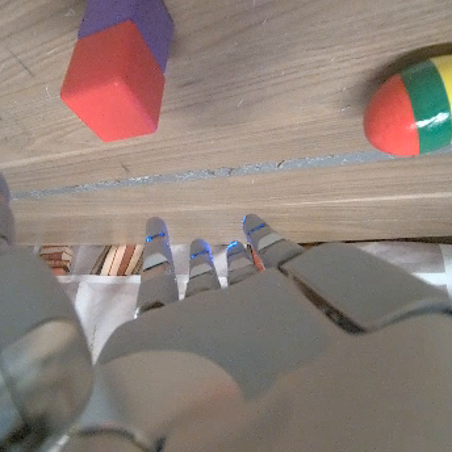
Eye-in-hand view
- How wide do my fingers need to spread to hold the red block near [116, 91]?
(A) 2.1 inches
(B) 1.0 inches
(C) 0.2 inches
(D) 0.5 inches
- (A) 2.1 inches
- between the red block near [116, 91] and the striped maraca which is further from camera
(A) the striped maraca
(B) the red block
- (A) the striped maraca
